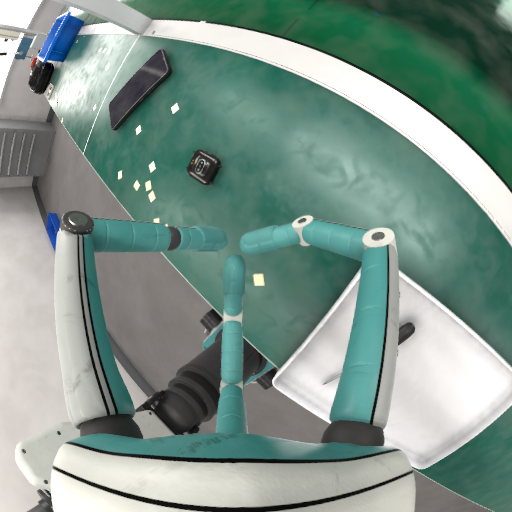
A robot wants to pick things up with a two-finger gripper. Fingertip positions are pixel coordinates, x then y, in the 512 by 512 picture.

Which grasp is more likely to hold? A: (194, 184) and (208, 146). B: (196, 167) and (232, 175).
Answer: A

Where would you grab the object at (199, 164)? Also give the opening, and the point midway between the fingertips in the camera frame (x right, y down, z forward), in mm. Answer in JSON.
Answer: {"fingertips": [[195, 188], [215, 145]], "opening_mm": 60, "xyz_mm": [-64, -111, 278]}

